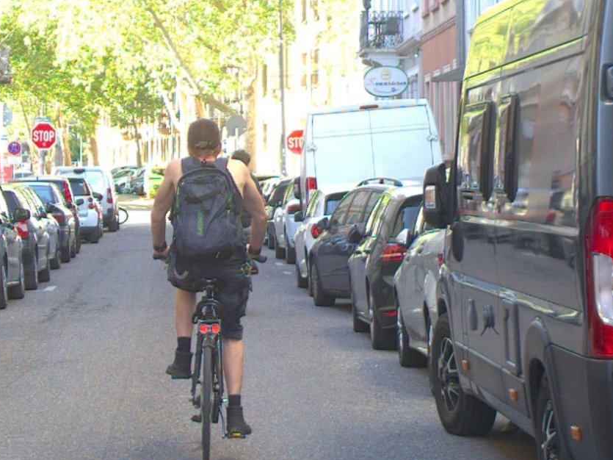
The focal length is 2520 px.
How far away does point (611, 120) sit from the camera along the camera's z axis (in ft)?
31.2

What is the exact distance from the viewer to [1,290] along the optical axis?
25.9 m

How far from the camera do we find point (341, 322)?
84.9ft

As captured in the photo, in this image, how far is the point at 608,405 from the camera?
941 cm

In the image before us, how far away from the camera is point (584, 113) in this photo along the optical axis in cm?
981

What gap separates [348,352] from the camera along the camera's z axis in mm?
21379

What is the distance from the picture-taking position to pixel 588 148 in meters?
9.49

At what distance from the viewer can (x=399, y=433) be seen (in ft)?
48.7

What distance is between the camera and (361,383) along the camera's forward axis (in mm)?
18305
